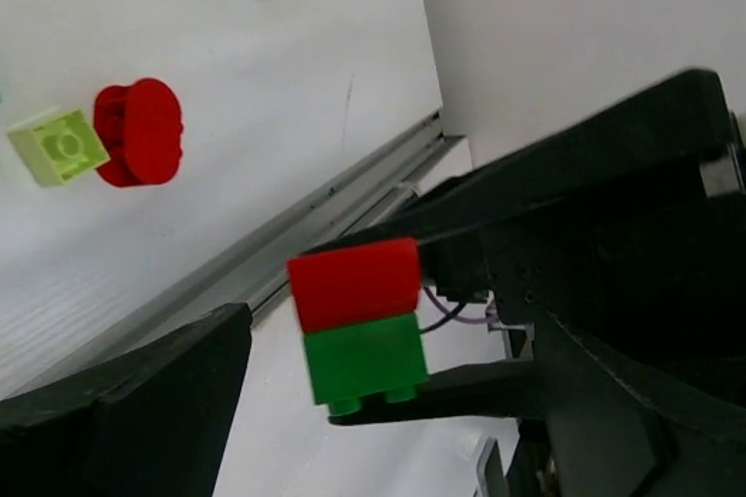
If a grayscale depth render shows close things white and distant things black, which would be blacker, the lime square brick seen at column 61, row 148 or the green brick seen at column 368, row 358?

the lime square brick

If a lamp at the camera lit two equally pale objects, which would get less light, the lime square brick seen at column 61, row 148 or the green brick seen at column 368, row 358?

the lime square brick

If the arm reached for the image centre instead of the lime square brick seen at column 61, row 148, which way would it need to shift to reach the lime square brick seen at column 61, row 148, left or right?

left

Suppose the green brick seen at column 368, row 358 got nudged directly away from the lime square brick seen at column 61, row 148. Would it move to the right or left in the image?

right

